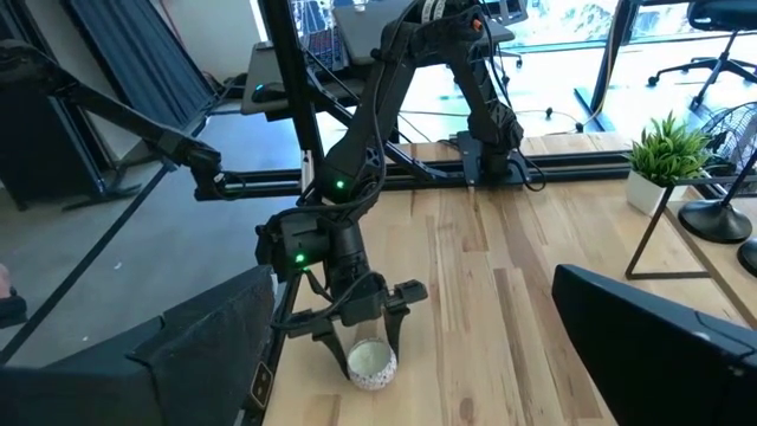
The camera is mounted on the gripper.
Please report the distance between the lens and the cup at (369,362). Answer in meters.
approx. 0.492 meters

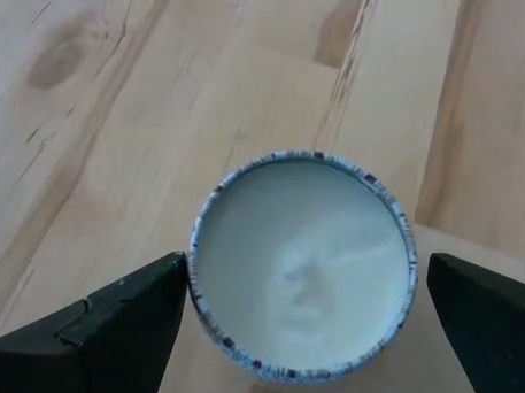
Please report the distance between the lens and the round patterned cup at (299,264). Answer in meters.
approx. 0.105 meters

